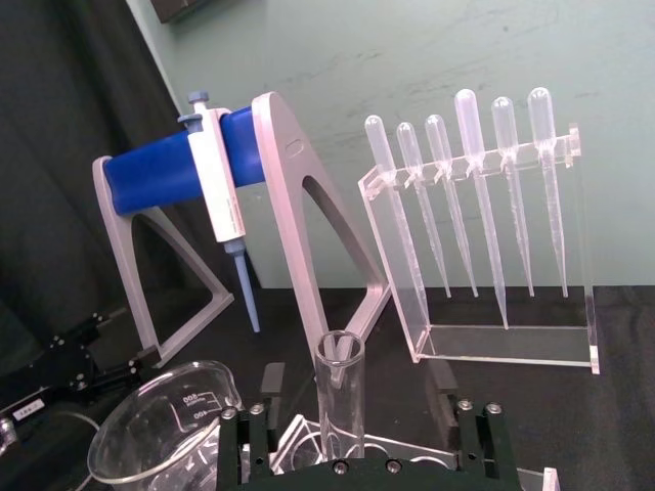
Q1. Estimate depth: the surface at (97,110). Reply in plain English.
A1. The surface at (97,110) is at a depth of 813 mm.

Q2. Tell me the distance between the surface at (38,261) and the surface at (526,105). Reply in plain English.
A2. The surface at (38,261) and the surface at (526,105) are 890 mm apart.

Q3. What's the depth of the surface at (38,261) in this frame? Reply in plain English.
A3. The surface at (38,261) has a depth from the camera of 745 mm.

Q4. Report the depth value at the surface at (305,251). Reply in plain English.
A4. The camera is separated from the surface at (305,251) by 373 mm.

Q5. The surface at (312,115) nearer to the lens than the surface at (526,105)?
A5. no

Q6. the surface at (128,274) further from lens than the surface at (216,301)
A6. no

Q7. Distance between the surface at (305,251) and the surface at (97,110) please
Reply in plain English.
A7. The distance from the surface at (305,251) to the surface at (97,110) is 687 mm.

